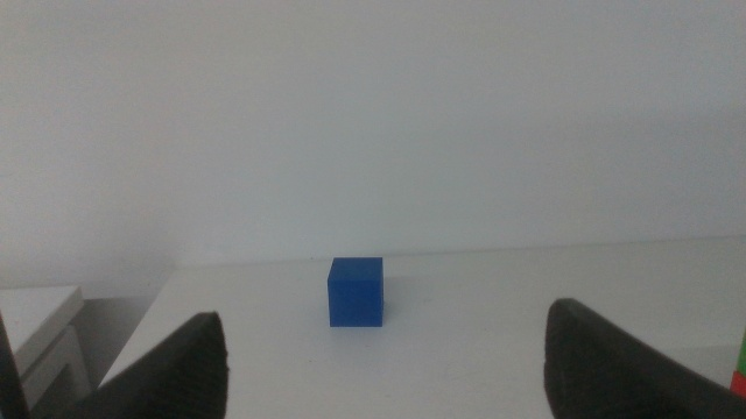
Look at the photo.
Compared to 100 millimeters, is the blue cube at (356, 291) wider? No
